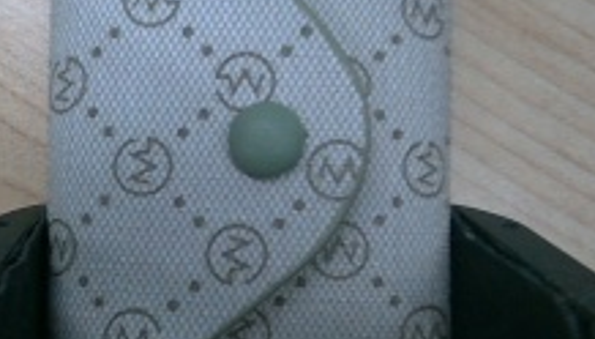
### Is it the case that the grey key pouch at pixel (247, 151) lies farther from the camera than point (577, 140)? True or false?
False

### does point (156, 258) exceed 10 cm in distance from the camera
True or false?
False

